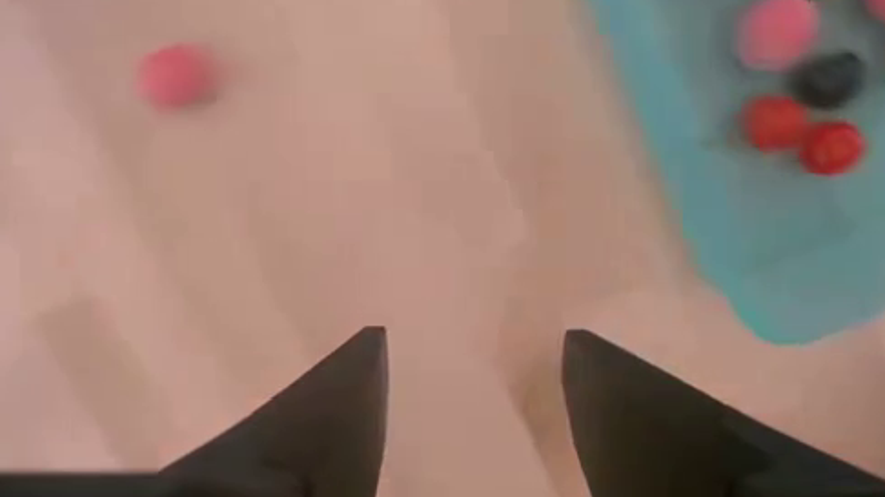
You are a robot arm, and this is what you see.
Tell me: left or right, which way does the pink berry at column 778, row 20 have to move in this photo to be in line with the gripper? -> left
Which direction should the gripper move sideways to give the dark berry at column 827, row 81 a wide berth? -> left
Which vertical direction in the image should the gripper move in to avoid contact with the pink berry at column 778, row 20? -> down
